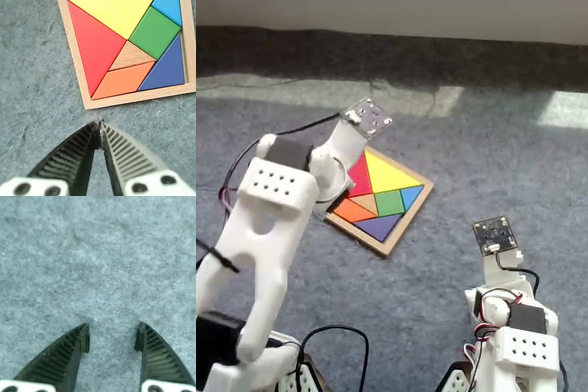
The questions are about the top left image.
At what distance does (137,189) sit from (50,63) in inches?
6.69

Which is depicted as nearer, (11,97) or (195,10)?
(195,10)

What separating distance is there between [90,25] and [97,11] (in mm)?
14

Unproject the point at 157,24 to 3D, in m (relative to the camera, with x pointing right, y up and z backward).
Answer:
(0.056, 0.068, -0.169)

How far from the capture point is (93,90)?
0.645ft

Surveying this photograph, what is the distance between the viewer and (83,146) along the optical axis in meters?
0.104

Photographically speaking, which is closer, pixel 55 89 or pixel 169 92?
pixel 169 92

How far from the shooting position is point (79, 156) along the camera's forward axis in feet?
0.314

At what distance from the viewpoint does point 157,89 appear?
18.4 centimetres

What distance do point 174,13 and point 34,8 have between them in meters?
0.140

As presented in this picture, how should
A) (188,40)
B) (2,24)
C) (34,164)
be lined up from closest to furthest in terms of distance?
(188,40)
(2,24)
(34,164)

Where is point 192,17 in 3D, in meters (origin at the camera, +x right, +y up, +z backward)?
(0.086, 0.073, -0.163)

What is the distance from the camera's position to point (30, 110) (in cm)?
22.8

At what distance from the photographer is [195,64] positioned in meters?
0.172

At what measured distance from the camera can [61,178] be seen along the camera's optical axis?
8.1 cm

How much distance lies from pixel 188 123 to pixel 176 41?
87 millimetres

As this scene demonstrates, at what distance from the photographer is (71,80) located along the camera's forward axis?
20.9 cm

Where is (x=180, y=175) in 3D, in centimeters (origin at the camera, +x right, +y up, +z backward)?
(9.5, -8.8, -20.7)

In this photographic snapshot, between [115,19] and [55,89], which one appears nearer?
[115,19]

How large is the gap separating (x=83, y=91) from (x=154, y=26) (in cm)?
9.5

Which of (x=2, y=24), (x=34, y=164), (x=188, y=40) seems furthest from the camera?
(x=34, y=164)

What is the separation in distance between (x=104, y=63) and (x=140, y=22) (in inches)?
2.02

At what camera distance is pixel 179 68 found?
0.177 meters
